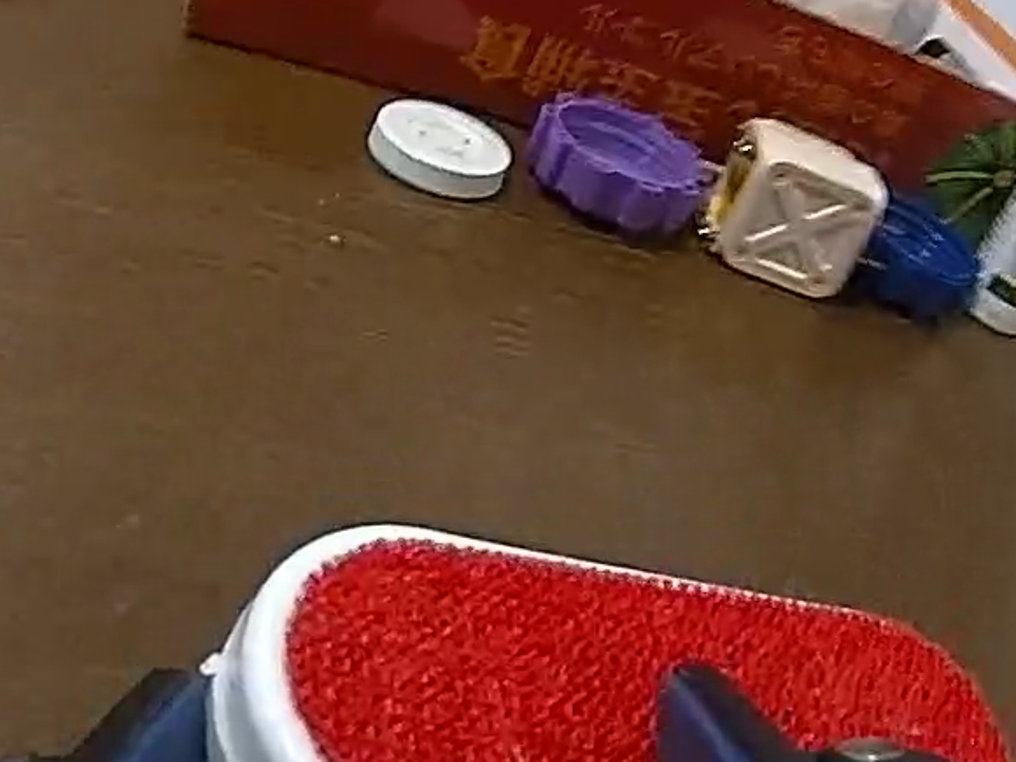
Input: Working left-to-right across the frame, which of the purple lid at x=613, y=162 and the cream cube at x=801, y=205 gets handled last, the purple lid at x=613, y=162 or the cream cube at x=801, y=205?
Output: the cream cube
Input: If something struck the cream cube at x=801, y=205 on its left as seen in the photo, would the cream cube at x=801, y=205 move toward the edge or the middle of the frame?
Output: the edge
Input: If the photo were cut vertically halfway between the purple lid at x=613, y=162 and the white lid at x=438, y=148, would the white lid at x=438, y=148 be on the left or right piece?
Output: left
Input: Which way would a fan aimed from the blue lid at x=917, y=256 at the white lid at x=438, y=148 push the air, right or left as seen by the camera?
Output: left
